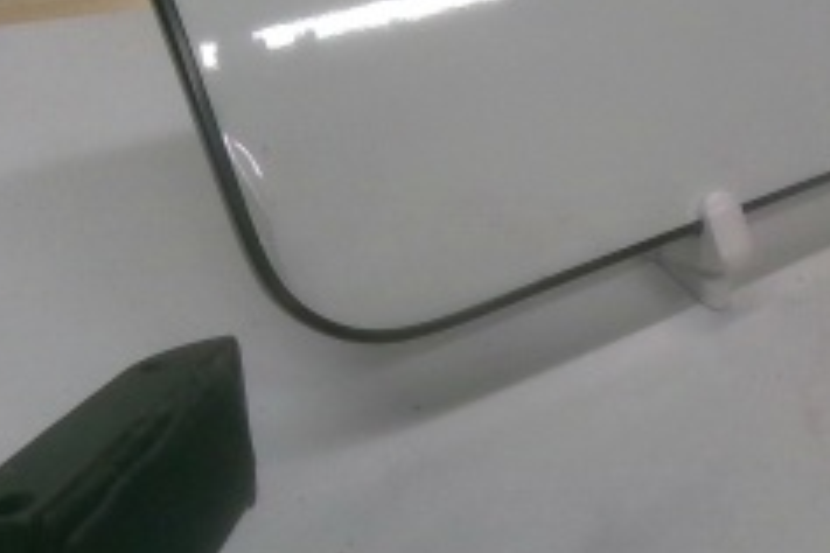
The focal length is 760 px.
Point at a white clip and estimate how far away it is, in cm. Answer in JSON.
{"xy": [705, 257], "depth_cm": 22.0}
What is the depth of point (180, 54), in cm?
15.8
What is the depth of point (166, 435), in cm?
7.2
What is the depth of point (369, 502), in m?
0.178
